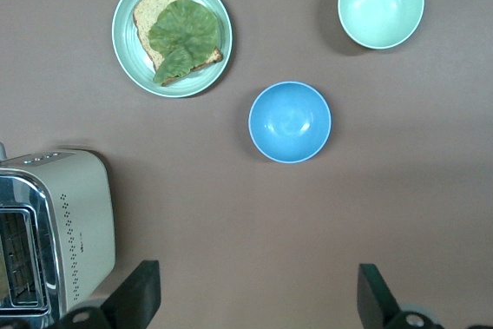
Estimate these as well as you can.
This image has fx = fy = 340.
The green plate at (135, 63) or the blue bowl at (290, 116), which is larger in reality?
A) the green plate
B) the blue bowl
A

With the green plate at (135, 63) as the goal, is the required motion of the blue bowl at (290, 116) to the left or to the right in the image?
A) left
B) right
A

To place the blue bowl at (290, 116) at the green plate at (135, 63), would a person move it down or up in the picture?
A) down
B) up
B

